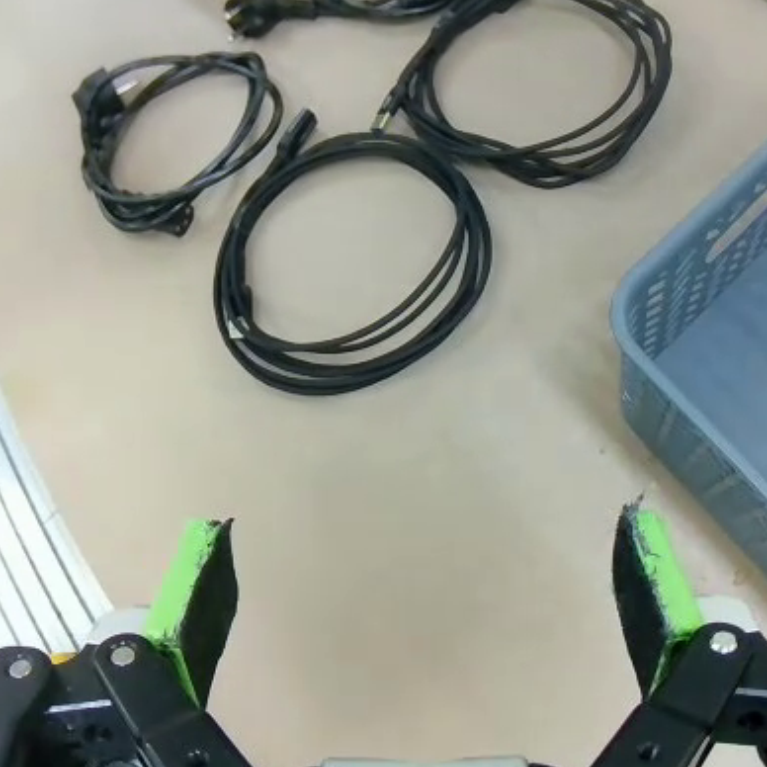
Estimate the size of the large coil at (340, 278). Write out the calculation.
Actual span ≈ 17.2 cm
Endpoints: (269, 385), (427, 148)
Apparent span = sqrt((427 - 269)^2 + (385 - 148)^2) = 285 px
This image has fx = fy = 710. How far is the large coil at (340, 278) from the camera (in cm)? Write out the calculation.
Distance = focal length * actual span / apparent span = 710 * 17.2 / 285 = 42.8 cm
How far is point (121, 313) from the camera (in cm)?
44.5
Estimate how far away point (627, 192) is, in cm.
40.8
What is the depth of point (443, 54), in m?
0.466
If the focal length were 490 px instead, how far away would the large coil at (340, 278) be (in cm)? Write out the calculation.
Distance = focal length * actual span / apparent span = 490 * 17.2 / 285 = 29.6 cm
